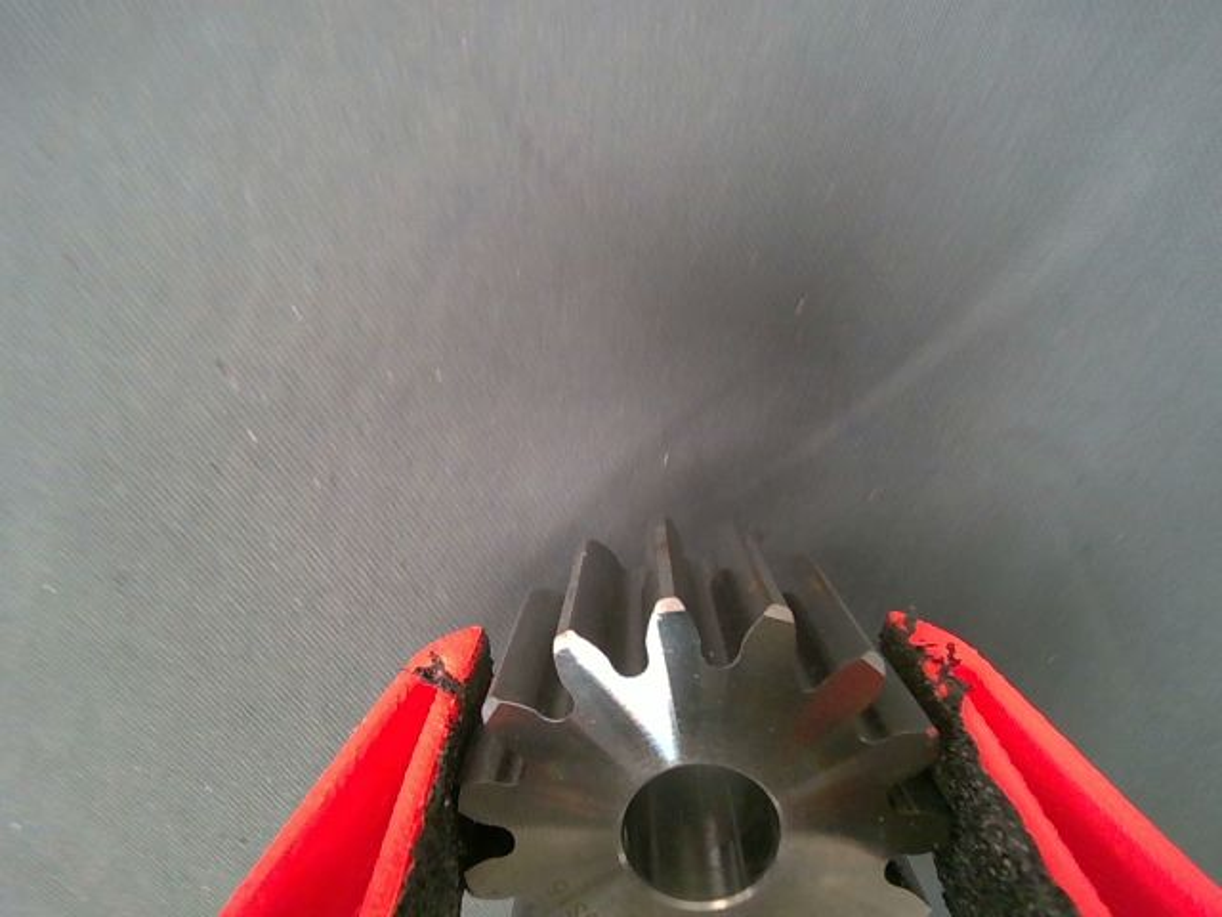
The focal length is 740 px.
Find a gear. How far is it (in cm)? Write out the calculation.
Pixel: (701, 744)
Endpoints: (485, 719), (925, 719)
Size in pixels = 925 - 485 = 440 px
True size ≈ 4.4 cm
Depth = focal length · true size / size in pixels = 740 · 4.4 / 440 = 7.4 cm
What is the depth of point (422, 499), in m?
0.13
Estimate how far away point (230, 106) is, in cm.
11.1
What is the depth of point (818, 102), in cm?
11.5
